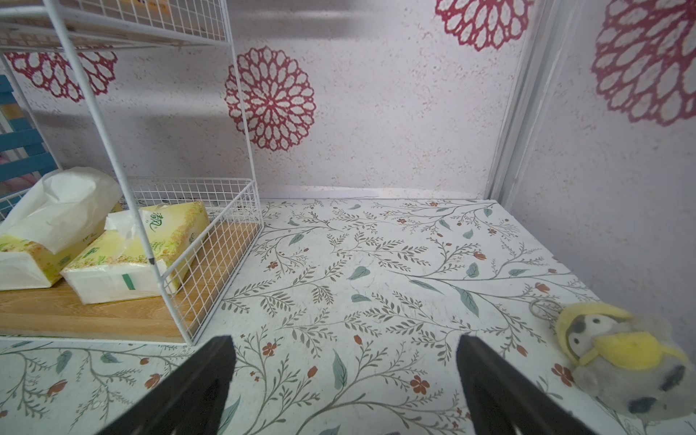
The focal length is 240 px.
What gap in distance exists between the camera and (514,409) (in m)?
0.07

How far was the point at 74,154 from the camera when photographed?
0.50 meters

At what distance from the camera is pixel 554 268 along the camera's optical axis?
12.61 inches

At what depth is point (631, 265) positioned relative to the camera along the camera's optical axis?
0.28m

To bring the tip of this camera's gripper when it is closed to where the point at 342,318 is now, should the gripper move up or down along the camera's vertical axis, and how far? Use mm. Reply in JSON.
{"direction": "down", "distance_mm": 54}

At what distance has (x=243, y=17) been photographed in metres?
0.41

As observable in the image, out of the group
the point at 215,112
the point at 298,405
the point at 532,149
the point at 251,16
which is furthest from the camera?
the point at 215,112

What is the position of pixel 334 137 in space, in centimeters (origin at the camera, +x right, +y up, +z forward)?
(-2.1, 14.2, 49.0)

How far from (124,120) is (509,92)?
28.87 inches

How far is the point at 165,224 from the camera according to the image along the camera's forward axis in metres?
0.29

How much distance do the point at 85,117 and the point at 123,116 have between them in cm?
7.2

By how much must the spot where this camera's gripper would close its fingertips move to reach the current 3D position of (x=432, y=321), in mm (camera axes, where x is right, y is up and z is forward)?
(91, -55, 160)

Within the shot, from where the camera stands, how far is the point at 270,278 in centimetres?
30.7

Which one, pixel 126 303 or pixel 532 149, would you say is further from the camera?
pixel 532 149

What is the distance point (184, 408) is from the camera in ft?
0.23

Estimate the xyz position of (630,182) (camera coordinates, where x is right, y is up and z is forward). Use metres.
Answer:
(0.337, 0.034, 0.286)

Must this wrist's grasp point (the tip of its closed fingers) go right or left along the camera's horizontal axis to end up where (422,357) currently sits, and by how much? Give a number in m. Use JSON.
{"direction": "right", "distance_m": 0.070}

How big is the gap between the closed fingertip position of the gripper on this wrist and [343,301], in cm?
18.9

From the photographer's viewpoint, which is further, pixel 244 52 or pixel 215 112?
pixel 215 112

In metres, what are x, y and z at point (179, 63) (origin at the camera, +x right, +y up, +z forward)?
(-0.300, 0.252, 0.439)

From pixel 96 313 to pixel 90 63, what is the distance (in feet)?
1.42

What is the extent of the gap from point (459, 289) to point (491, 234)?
0.14 meters

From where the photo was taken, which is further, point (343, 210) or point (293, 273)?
point (343, 210)

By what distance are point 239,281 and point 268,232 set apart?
0.10 m

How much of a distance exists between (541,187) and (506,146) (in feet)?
0.30

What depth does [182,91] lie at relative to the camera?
45.8 cm

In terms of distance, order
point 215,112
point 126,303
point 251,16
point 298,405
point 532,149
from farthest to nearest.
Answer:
point 215,112
point 532,149
point 251,16
point 126,303
point 298,405
